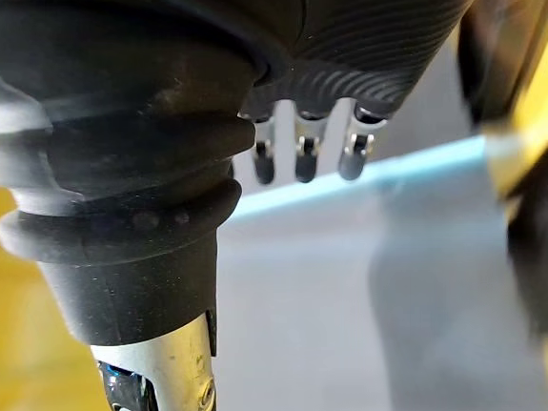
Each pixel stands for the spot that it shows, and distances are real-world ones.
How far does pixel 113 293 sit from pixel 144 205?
0.026 m

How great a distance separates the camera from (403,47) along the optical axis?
0.079 m

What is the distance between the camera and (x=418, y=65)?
87 mm

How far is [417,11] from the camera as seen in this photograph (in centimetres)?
6.8

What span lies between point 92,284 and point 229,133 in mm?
49

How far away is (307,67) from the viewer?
84 mm

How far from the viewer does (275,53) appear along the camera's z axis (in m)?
0.064

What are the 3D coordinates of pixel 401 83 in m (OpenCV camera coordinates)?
(0.041, -0.039, 0.095)

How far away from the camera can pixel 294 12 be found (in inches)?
2.34

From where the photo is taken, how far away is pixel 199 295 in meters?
0.082

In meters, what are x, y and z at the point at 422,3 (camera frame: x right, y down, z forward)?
(0.034, -0.046, 0.067)

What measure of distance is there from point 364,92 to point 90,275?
3.83 inches

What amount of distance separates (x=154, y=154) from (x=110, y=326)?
0.167 feet

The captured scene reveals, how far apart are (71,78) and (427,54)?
3.44 inches

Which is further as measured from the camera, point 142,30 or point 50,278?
point 50,278

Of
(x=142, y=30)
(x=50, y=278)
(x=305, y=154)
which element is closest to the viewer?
(x=142, y=30)

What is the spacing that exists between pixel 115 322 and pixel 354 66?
9.7cm

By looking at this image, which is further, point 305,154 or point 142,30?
point 305,154

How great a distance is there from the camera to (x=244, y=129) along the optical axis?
70 mm

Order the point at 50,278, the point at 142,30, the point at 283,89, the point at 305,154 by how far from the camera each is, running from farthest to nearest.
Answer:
the point at 305,154 > the point at 283,89 > the point at 50,278 > the point at 142,30

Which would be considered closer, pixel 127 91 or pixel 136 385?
pixel 127 91

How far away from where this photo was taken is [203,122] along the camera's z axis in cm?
5.8

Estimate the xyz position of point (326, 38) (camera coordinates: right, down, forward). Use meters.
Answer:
(0.013, -0.041, 0.073)
